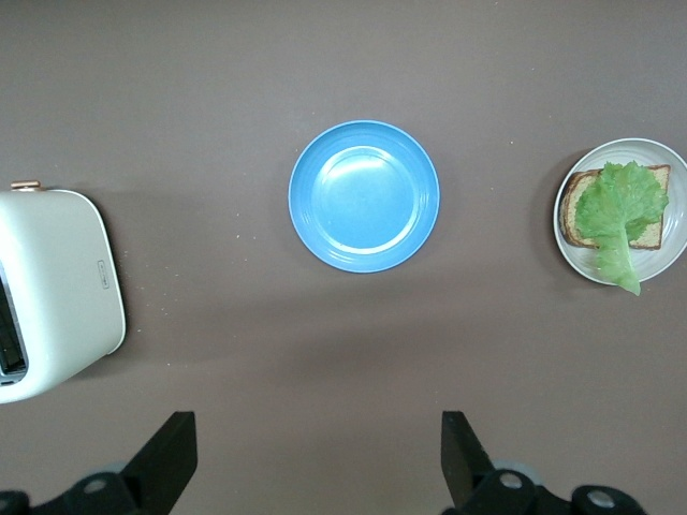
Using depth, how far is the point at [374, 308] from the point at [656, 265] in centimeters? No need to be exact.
40
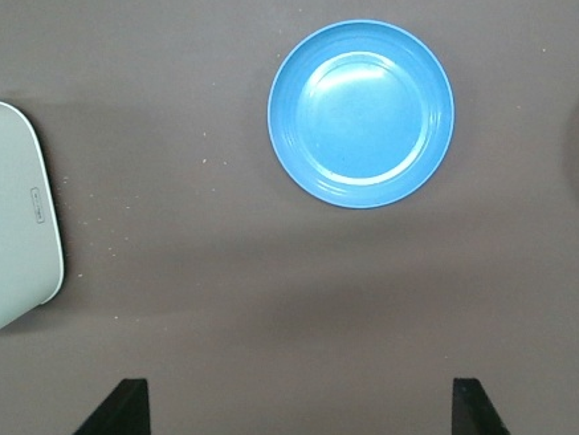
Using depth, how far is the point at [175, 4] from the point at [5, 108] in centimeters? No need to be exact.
21
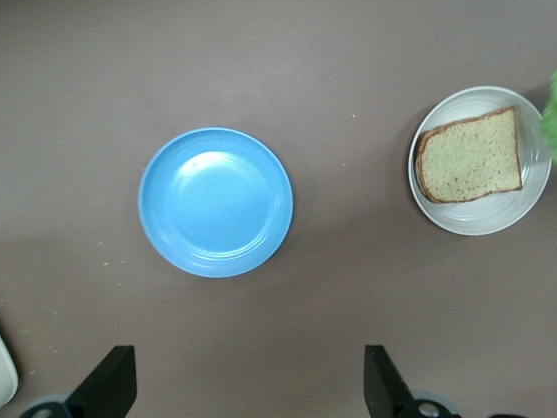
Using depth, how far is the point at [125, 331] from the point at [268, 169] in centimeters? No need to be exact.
31
